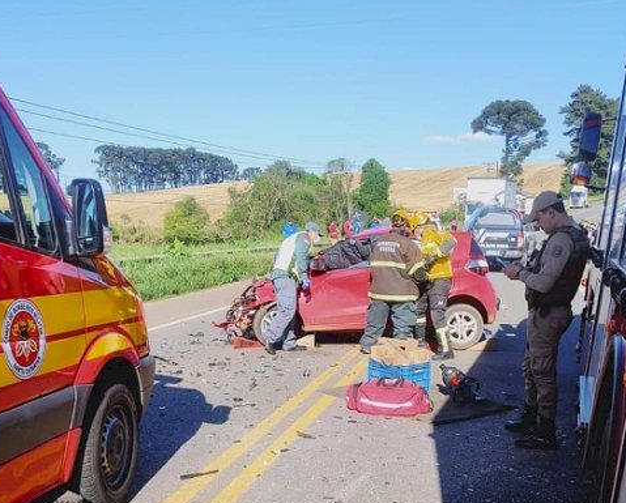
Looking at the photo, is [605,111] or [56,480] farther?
[605,111]

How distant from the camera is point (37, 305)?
117 inches

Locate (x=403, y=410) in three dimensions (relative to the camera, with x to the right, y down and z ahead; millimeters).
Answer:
(798, 1411, 5529)

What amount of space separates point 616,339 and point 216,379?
15.6 ft

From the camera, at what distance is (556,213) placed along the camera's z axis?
469 centimetres

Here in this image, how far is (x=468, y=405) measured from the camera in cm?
585

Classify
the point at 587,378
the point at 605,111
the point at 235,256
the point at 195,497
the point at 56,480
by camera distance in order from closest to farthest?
the point at 56,480
the point at 195,497
the point at 587,378
the point at 235,256
the point at 605,111

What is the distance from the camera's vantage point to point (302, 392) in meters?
6.38

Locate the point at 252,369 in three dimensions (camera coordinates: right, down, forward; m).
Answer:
(-0.70, 1.38, 7.39)

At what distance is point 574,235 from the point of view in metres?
4.58

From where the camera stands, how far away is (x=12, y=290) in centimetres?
277

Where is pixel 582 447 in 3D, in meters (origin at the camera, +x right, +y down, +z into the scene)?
(1.85, 1.35, 4.26)

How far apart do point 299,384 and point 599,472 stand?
3.69 meters

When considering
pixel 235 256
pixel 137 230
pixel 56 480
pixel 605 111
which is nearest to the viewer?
pixel 56 480

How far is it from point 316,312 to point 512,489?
4.55 meters

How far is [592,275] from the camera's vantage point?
21.3 ft

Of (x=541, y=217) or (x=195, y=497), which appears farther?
(x=541, y=217)

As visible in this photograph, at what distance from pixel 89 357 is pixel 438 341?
18.0 feet

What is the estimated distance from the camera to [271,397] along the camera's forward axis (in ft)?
20.3

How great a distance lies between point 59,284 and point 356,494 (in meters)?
2.24

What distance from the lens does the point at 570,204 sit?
7.40m

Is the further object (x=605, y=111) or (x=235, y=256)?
(x=605, y=111)

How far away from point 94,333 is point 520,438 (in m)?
3.42
